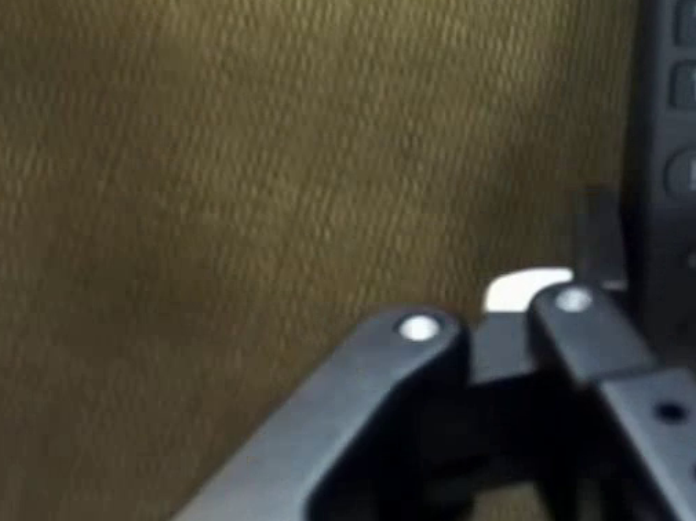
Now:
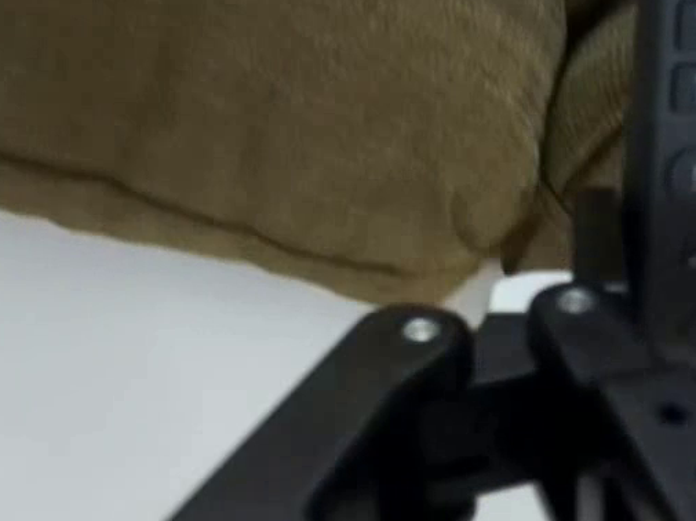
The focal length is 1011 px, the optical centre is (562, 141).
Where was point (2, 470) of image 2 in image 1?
out of view
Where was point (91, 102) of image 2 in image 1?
out of view
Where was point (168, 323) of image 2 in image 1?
out of view
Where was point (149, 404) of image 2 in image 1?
out of view
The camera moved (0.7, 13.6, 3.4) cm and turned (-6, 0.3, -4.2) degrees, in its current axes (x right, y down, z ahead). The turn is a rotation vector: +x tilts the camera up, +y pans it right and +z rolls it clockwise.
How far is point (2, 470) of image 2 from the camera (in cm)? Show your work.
Same point in image 1: out of view, so can't triangulate
Depth ≈ 50.5 cm
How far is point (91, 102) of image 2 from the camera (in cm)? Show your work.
Same point in image 1: out of view, so can't triangulate
Depth ≈ 39.0 cm
